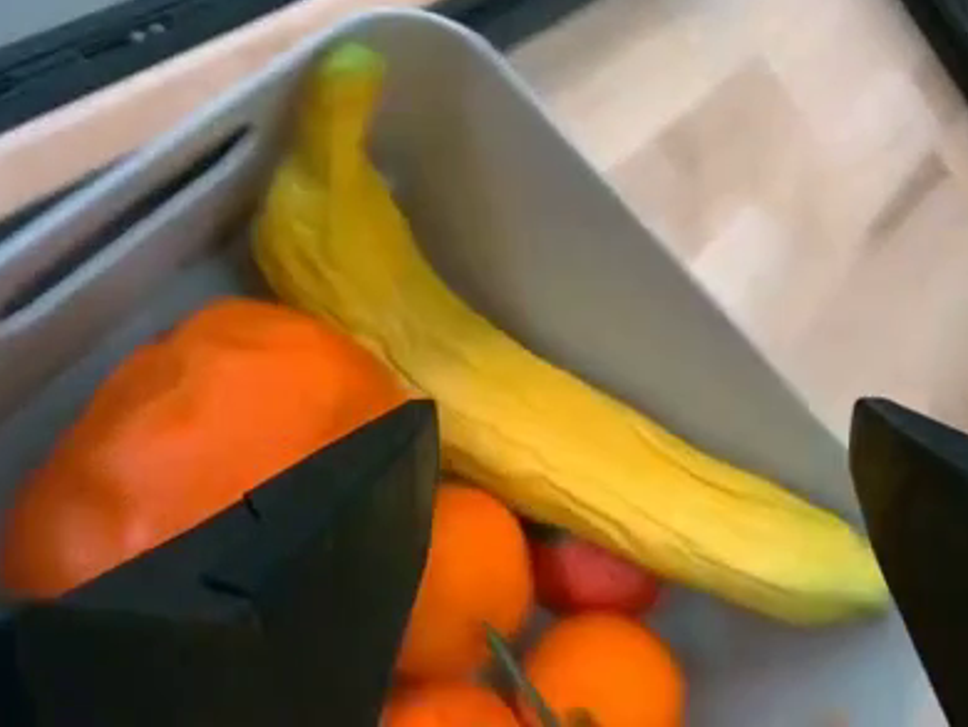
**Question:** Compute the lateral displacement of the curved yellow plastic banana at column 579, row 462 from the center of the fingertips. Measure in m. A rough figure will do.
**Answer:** 0.01 metres left

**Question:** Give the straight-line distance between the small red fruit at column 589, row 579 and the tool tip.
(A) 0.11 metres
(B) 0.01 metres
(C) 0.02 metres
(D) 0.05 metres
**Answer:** (A) 0.11 metres

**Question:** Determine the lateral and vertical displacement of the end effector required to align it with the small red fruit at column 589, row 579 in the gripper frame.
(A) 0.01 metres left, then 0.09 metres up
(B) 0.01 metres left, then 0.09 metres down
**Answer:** (B) 0.01 metres left, then 0.09 metres down

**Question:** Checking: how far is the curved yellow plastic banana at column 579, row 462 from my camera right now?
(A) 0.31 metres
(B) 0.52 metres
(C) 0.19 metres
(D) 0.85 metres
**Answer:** (C) 0.19 metres

